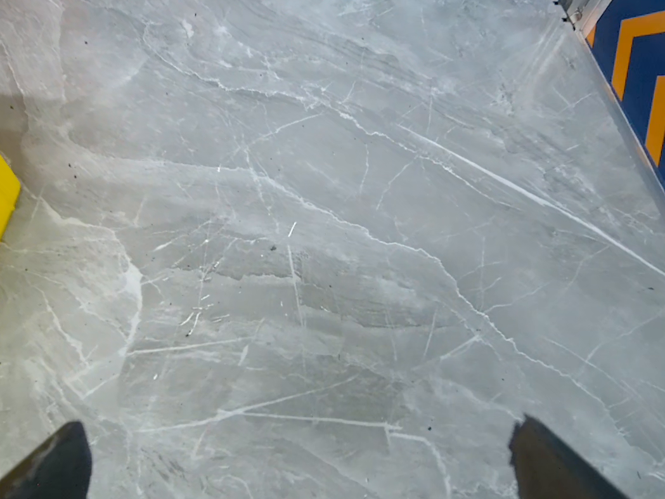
- how far away is point column 4, row 296 from the camera in this shot
Give it in millimeters. Return JSON.
- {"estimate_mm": 246}
- At what distance from the camera does point column 287, row 73 appear (millimeters)? Return JSON.
- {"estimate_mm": 359}
- What's the depth to point column 482, row 162 (millimeters)? Return JSON.
- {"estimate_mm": 341}
- What distance is point column 534, row 399 from the camera at (millimeters)? Return JSON.
- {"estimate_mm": 266}
